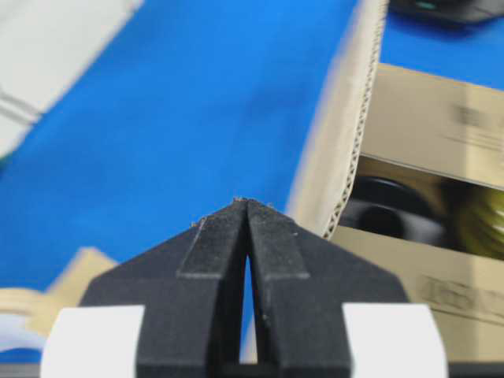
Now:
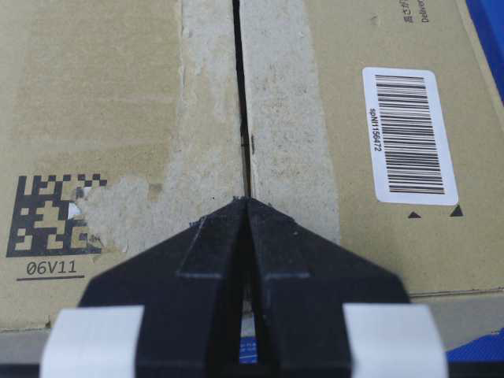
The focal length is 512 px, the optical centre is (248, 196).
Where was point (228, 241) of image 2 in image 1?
on the gripper
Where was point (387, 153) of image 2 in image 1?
out of view
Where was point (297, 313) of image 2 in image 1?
on the gripper
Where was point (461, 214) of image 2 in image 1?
out of view
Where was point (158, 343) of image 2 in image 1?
on the gripper
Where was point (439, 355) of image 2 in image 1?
on the gripper
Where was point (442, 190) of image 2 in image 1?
out of view
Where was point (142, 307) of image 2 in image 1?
on the gripper
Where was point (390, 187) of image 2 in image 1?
out of view
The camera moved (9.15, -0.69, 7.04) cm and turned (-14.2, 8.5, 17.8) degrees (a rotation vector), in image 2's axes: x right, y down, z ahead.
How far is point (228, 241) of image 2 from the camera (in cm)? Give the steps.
In image 1: it moves with the camera, so can't triangulate
Depth by eye ≈ 11.1 cm
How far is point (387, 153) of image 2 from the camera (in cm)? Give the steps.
In image 1: out of view, so can't triangulate
Depth by eye ≈ 18.4 cm
